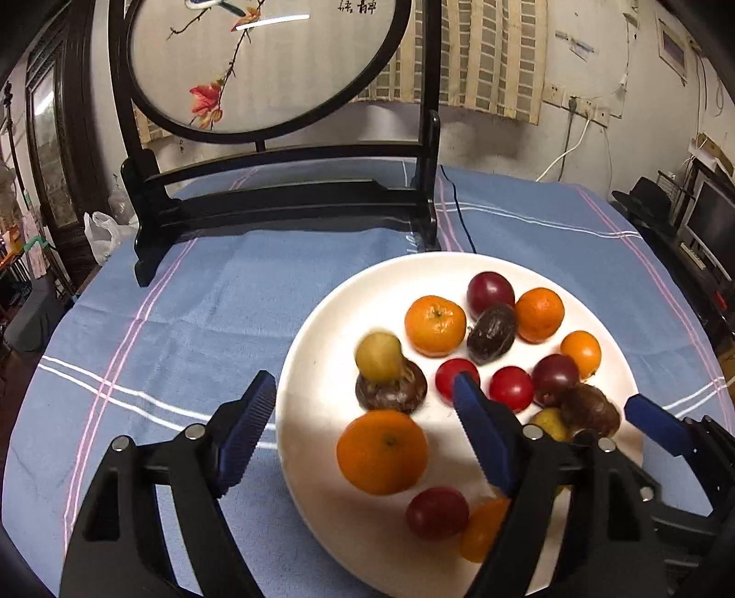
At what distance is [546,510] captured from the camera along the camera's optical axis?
4.0 cm

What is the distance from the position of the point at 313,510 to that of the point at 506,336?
15.2 centimetres

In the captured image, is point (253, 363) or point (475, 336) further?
point (253, 363)

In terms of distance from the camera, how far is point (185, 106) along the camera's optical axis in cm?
19.2

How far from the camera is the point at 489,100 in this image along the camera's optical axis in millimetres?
575

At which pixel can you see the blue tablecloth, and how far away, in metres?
(230, 295), 0.245 metres

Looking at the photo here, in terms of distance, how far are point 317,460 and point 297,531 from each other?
4.9 cm

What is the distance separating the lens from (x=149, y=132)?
2.314 feet

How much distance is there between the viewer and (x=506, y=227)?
32.9 centimetres

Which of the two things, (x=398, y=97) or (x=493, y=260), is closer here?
(x=493, y=260)

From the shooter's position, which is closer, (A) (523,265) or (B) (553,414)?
(B) (553,414)

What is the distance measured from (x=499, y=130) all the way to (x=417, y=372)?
97.5cm

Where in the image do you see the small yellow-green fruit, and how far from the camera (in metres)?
(379,357), 0.141 metres

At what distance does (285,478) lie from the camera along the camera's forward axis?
0.109m

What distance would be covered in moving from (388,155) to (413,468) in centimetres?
26.1

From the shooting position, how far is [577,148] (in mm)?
717

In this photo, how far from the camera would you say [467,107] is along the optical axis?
0.610 meters

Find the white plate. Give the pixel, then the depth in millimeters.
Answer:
[317,331], 178 millimeters

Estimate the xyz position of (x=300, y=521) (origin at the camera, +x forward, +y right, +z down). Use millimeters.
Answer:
(120, -35, 122)

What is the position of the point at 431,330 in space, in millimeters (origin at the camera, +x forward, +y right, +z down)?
(177, 44, 18)
